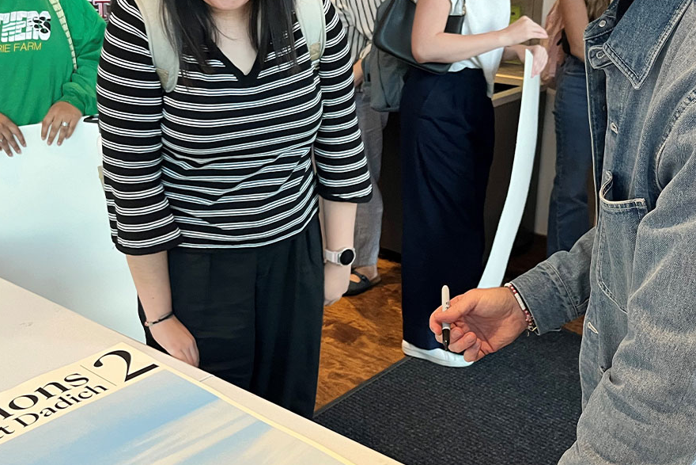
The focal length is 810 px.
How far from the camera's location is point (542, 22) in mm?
3488

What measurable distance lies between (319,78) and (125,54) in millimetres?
371

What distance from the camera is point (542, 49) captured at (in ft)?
7.81

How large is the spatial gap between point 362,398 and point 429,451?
1.15 ft

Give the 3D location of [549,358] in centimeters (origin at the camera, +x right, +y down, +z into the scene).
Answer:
(69, 43, 277)

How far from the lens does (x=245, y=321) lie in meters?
1.58

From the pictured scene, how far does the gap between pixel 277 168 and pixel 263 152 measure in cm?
5

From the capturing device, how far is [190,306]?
1.54m

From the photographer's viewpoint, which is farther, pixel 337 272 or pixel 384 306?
pixel 384 306

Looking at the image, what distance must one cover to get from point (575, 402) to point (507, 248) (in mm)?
533

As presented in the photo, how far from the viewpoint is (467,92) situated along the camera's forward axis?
2456mm

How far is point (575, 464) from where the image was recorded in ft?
2.21

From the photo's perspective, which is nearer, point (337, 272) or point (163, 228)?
point (163, 228)

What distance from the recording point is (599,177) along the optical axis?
81 centimetres

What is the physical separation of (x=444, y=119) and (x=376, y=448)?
0.99m

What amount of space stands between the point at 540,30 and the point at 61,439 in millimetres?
1772

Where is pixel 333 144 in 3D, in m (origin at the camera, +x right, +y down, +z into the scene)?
(-0.03, -0.17, 1.57)

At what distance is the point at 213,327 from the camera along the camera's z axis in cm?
156

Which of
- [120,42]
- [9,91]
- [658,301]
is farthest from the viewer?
[9,91]

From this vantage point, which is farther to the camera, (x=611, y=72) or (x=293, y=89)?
(x=293, y=89)

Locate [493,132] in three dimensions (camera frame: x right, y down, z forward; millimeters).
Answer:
(468, -320, 2578)

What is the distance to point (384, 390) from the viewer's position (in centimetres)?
259

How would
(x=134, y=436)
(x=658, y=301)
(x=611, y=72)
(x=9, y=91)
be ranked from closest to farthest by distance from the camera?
1. (x=658, y=301)
2. (x=611, y=72)
3. (x=134, y=436)
4. (x=9, y=91)
